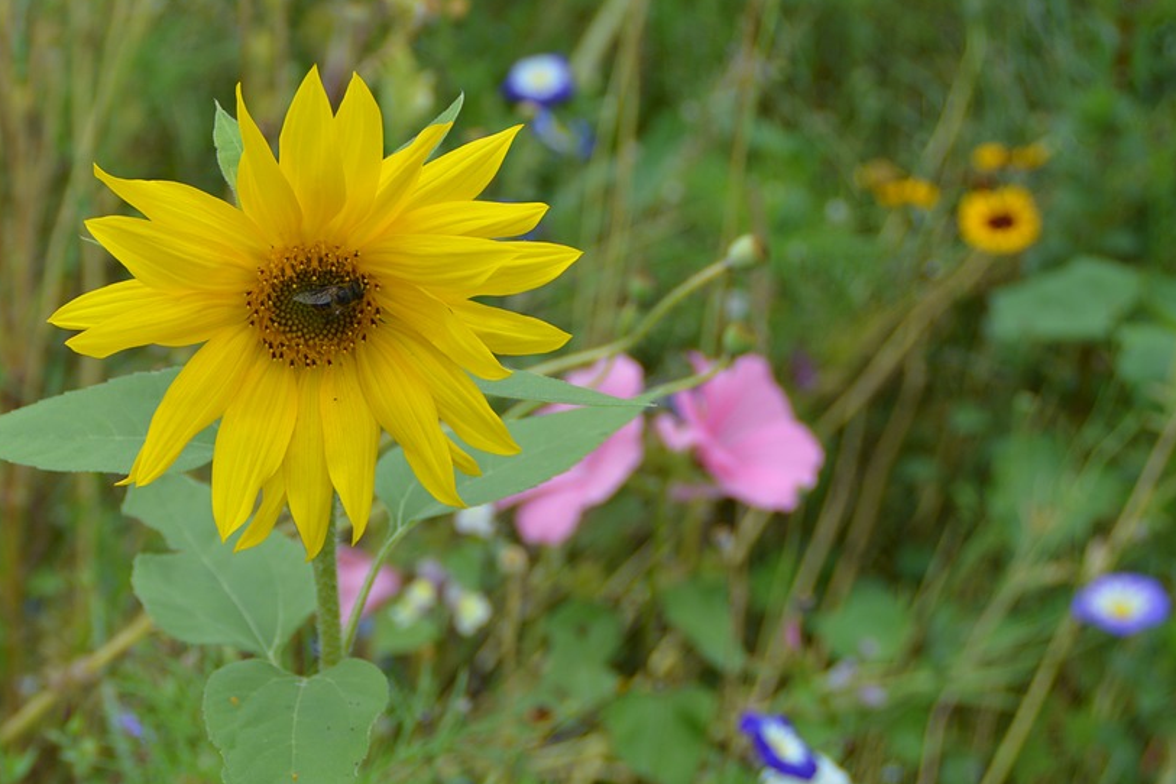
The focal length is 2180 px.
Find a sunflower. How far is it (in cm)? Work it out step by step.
Location: (324, 311)
Endpoints: (80, 352), (546, 207)
Apparent span = √((546 − 80)² + (352 − 207)²) = 488 px
Physical span ≈ 9.2 cm
Depth = focal length × physical span / apparent span = 2180 × 9.2 / 488 = 41.1 cm
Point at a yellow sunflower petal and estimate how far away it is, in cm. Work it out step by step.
Location: (142, 318)
Endpoints: (48, 321), (245, 313)
Apparent span = √((245 − 48)² + (321 − 313)²) = 197 px
Physical span ≈ 3.7 cm
Depth = focal length × physical span / apparent span = 2180 × 3.7 / 197 = 40.9 cm
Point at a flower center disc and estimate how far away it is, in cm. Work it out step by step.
Location: (311, 305)
Endpoints: (248, 321), (376, 287)
Apparent span = √((376 − 248)² + (321 − 287)²) = 132 px
Physical span ≈ 2.5 cm
Depth = focal length × physical span / apparent span = 2180 × 2.5 / 132 = 41.3 cm
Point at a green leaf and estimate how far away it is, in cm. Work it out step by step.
Location: (509, 472)
Endpoints: (382, 505), (647, 407)
Apparent span = √((647 − 382)² + (505 − 407)²) = 283 px
Physical span ≈ 5.7 cm
Depth = focal length × physical span / apparent span = 2180 × 5.7 / 283 = 43.9 cm
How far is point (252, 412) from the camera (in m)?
0.424
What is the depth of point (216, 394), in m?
0.419
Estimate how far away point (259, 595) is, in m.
0.469
